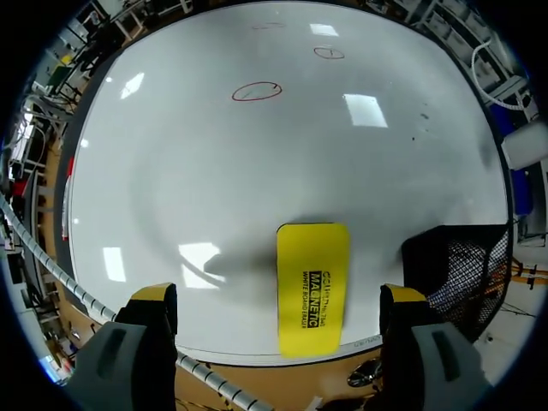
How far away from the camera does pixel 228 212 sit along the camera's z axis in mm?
144

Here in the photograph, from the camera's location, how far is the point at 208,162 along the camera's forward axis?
0.15 metres

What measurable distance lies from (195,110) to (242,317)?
20.6 centimetres

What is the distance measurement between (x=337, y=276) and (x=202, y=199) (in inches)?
4.86

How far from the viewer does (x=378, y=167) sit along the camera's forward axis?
0.15m

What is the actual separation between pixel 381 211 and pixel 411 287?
85 millimetres

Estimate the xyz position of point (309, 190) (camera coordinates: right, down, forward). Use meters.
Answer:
(0.025, -0.015, 0.145)

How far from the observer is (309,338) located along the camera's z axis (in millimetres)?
110

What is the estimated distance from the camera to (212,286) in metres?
0.14

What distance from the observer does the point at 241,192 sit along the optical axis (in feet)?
0.48

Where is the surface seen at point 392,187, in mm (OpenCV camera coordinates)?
(107, -20, 145)

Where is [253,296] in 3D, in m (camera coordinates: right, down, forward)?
(-0.021, 0.073, 0.139)

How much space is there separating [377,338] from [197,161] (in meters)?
0.25

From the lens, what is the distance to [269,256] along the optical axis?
0.14 meters

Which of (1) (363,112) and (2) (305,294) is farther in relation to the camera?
(1) (363,112)

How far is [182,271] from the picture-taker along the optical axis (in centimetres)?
14.0

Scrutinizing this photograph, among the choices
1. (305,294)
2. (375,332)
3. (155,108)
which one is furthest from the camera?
(155,108)

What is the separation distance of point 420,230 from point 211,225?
0.20 m

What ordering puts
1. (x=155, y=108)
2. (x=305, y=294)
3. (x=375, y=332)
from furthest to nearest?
1. (x=155, y=108)
2. (x=375, y=332)
3. (x=305, y=294)

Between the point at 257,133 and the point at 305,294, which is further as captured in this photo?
the point at 257,133

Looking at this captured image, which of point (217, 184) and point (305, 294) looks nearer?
point (305, 294)

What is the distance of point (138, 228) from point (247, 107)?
6.43 inches

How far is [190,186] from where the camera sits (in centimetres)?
14.6
